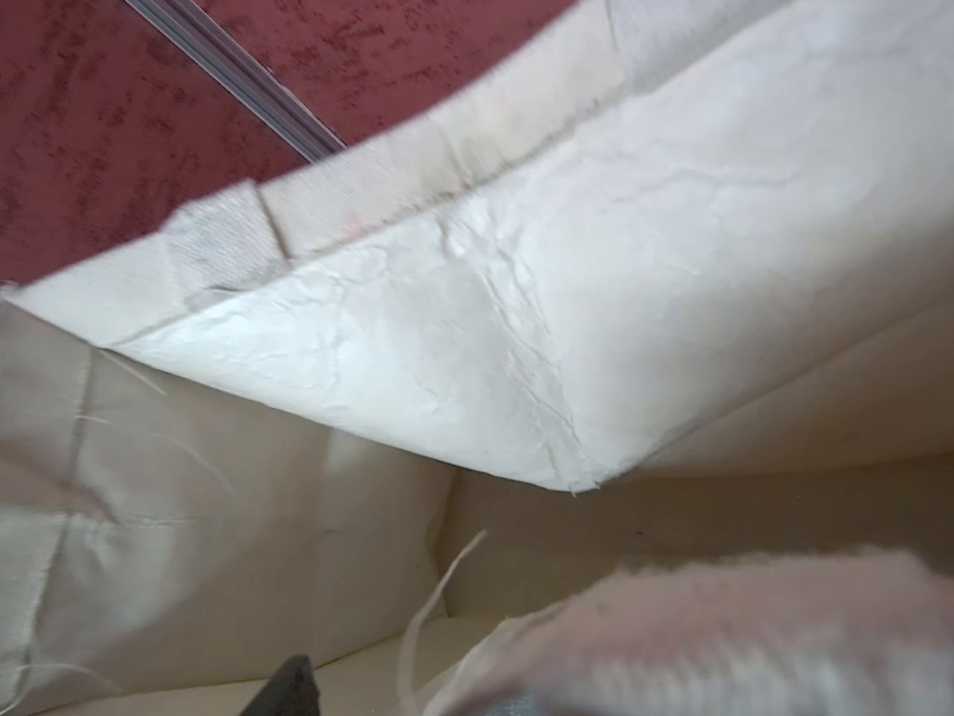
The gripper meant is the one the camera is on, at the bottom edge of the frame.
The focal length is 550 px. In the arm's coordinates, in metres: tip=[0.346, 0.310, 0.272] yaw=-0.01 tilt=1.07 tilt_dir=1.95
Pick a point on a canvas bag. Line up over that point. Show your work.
Canvas bag: pixel (562, 308)
Where the gripper would land: (497, 693)
Gap right in the picture ≈ -0.006 m, after correcting for the viewing angle (in raw pixels, the point is right of the landing spot)
Gap up in the picture ≈ 0.106 m
Picture right, in the arm's axes = (cos(yaw), sin(yaw)) = (cos(-0.01), sin(-0.01)) = (1.000, -0.010)
Picture up, in the arm's axes = (-sin(yaw), cos(yaw)) = (0.010, 1.000)
Move = gap right * picture right + gap up * picture up = -0.006 * (1.000, -0.010) + 0.106 * (0.010, 1.000) = (-0.005, 0.106) m
New position = tip + move = (0.346, 0.310) + (-0.005, 0.106) = (0.341, 0.416) m
Distance to move = sqrt((-0.005)^2 + 0.106^2) = 0.106 m
Lined up before the move (within 0.02 m)? 0.106 >= 0.02, so no
